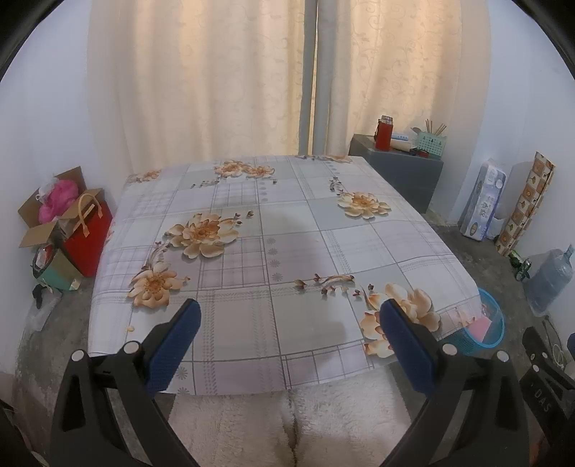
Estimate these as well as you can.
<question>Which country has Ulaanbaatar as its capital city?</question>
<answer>Ulaanbaatar is the capital of Mongolia.</answer>
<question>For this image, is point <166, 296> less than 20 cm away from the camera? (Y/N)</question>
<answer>N</answer>
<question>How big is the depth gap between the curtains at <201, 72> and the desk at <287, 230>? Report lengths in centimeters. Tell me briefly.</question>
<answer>by 43.1 cm</answer>
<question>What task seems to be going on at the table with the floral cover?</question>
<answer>No clear task; the tabletop is empty</answer>
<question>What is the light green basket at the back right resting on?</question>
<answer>A dark grey cabinet or box</answer>
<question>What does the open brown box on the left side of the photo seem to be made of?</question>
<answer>Cardboard</answer>
